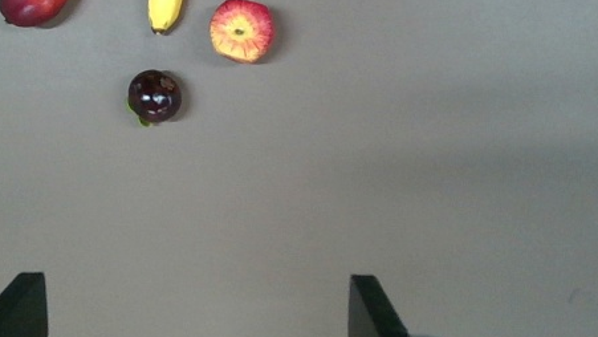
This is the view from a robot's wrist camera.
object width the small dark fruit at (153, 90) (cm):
5.9
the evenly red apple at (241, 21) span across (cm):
6.9
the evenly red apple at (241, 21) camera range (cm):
53.8
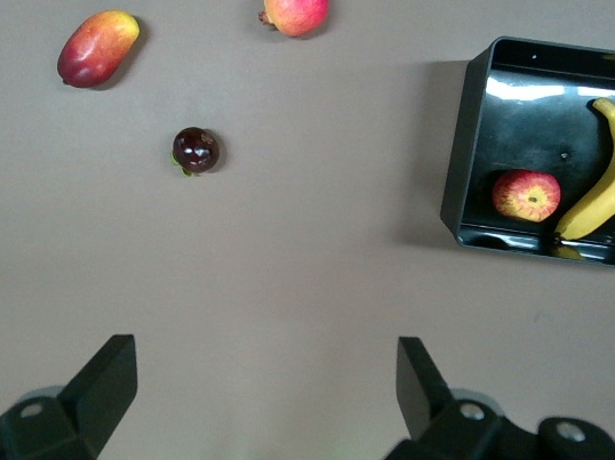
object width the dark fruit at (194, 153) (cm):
5.8
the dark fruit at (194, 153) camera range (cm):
56.8
